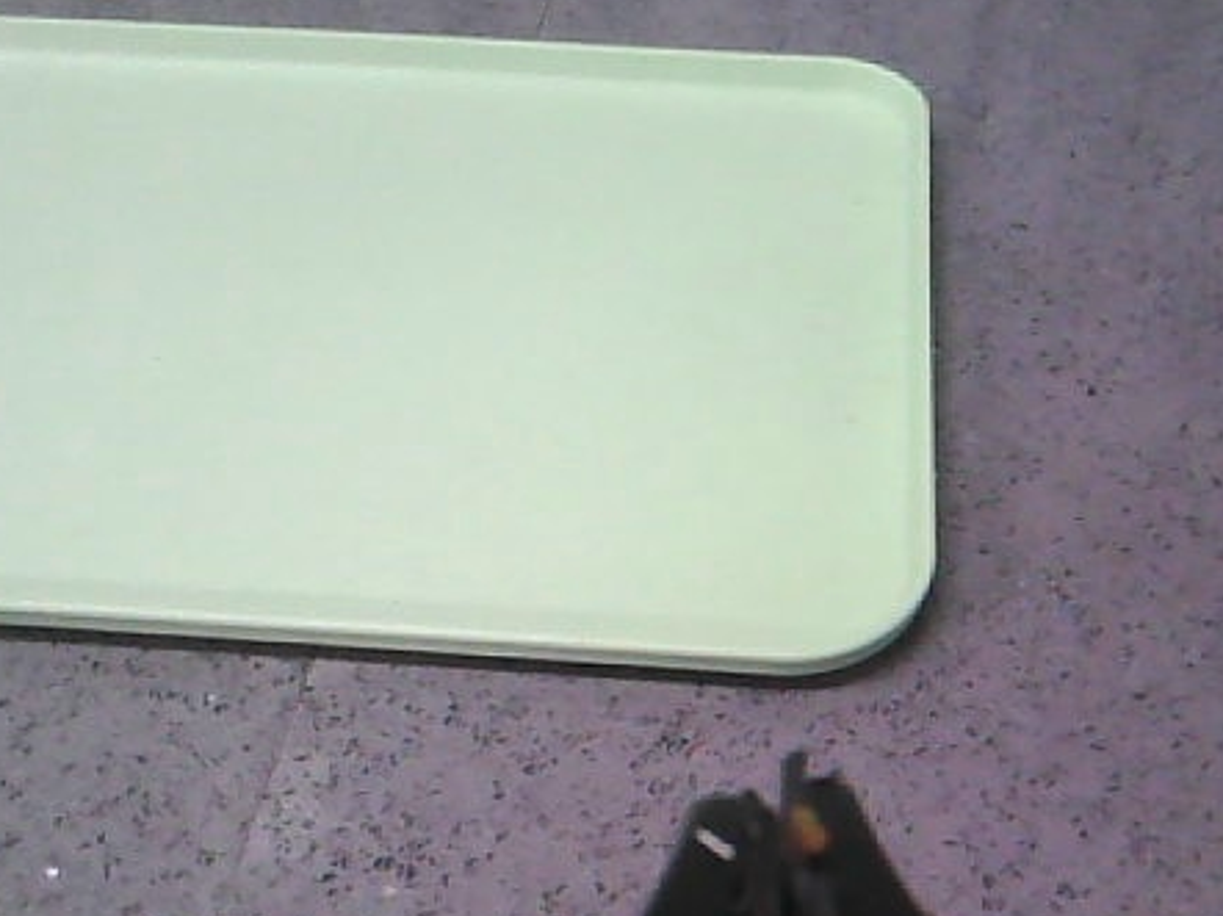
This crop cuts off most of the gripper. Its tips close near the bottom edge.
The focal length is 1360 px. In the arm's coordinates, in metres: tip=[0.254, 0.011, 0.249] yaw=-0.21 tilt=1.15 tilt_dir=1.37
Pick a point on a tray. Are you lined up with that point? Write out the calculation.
Tray: at (380, 341)
Spot straight below the gripper: below the picture
Gap right in the picture ≈ -0.110 m
Gap up in the picture ≈ 0.247 m
Picture right, in the arm's axes = (cos(yaw), sin(yaw)) = (cos(-0.21), sin(-0.21)) = (0.978, -0.208)
Picture up, in the arm's axes = (-sin(yaw), cos(yaw)) = (0.208, 0.978)
Move = gap right · picture right + gap up · picture up = -0.110 · (0.978, -0.208) + 0.247 · (0.208, 0.978) = (-0.056, 0.264) m
New position = tip + move = (0.254, 0.011) + (-0.056, 0.264) = (0.198, 0.275) m
Length of the move = √((-0.056)² + 0.264²) = 0.270 m
Lined up (within 0.02 m)? 0.270 ≥ 0.02, so no
